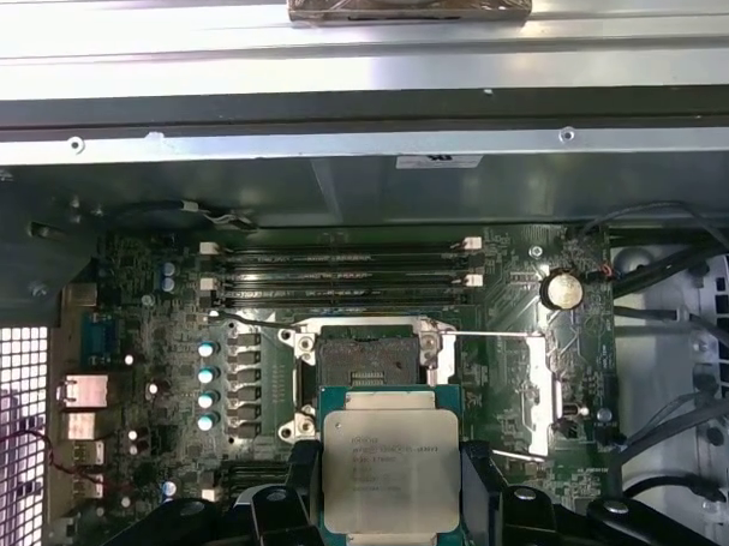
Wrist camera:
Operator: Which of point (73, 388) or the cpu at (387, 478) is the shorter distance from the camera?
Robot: the cpu at (387, 478)
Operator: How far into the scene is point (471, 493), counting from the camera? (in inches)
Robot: 5.3 inches
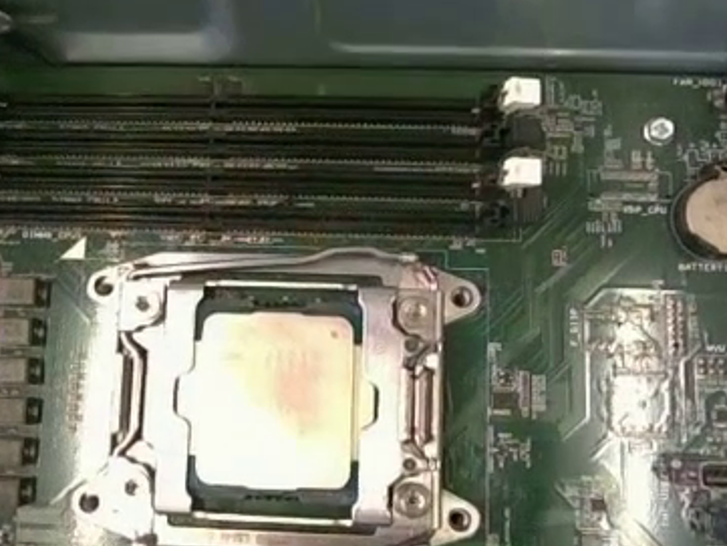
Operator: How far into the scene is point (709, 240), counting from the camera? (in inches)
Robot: 8.3 inches
